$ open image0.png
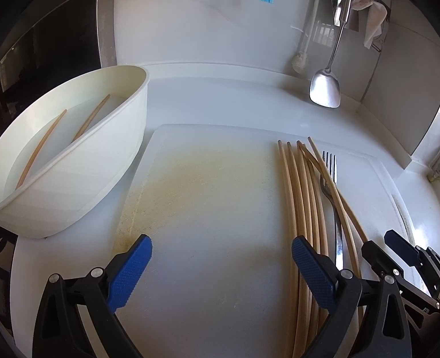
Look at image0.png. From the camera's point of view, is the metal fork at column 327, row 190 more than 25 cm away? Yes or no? no
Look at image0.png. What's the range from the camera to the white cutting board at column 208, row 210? 13.7 cm
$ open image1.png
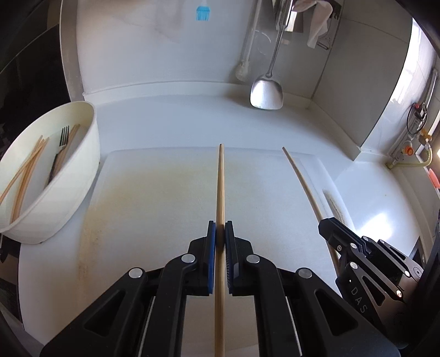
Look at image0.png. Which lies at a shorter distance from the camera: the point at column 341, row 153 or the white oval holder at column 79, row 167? the white oval holder at column 79, row 167
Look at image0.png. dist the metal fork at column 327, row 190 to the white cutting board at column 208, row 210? 12.1 cm
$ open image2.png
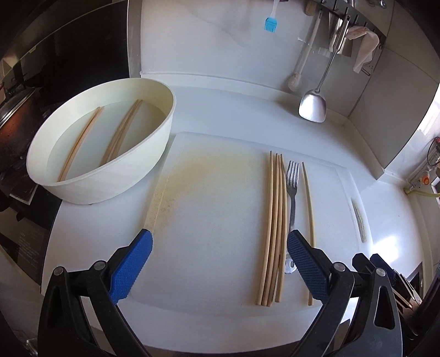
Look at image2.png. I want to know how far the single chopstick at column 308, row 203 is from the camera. 24.0 cm
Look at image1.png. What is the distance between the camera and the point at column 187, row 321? 11.8 cm
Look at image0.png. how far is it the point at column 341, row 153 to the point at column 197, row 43 38.0 cm
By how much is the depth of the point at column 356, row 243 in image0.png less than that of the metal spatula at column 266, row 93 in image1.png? 25.4 cm
